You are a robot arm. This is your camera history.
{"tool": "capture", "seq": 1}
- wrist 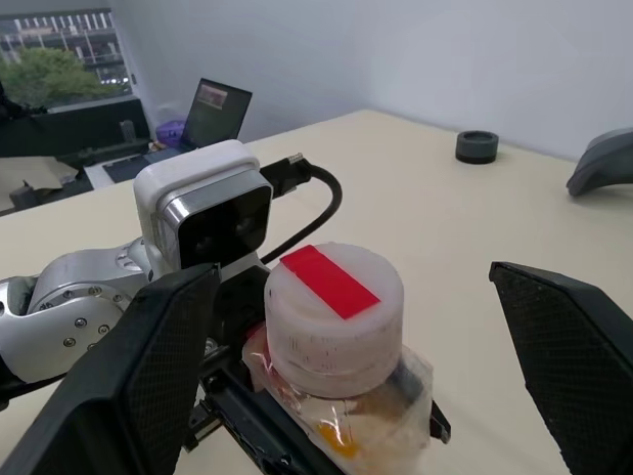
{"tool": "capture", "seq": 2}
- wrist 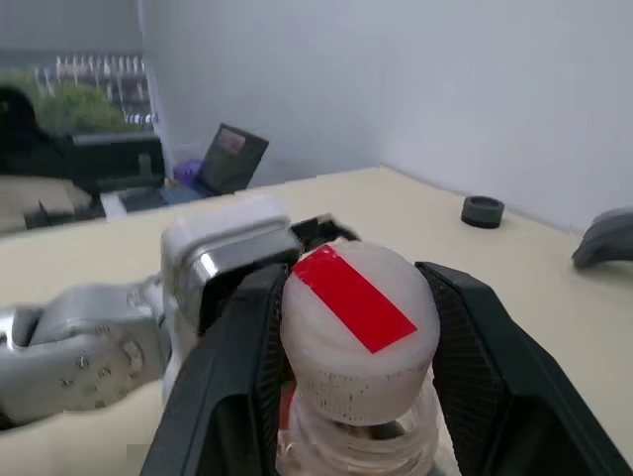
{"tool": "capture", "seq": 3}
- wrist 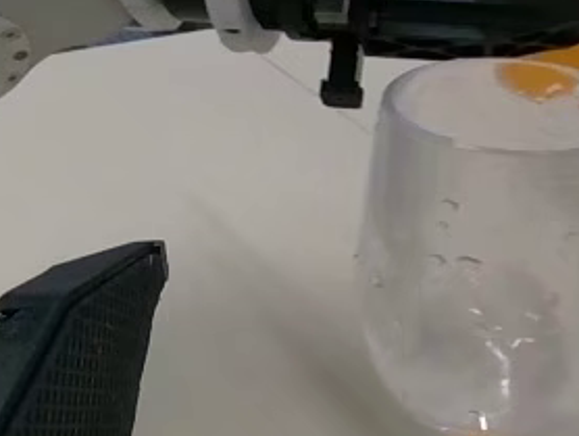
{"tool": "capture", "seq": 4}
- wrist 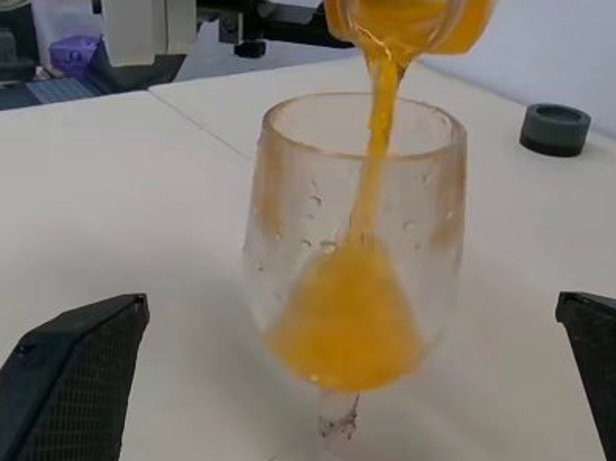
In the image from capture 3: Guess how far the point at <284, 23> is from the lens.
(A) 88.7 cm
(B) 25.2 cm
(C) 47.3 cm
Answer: B
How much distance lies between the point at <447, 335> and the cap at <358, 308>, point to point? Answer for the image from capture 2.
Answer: 1.9 cm
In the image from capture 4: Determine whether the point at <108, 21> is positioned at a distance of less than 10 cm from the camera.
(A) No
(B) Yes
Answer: A
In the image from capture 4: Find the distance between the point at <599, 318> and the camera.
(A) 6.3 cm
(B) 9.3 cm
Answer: B
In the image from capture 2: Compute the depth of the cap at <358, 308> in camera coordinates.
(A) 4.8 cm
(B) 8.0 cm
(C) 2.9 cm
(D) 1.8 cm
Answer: B
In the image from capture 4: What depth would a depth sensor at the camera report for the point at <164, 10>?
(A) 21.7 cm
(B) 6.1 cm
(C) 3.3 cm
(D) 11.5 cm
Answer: A
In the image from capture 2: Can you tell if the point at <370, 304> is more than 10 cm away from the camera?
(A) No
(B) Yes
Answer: A
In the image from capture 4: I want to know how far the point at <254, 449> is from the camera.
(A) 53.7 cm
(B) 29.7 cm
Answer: B
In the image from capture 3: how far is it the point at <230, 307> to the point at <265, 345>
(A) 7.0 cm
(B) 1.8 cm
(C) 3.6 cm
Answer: C
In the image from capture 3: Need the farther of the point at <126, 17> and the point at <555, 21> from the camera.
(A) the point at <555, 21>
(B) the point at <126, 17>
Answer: B
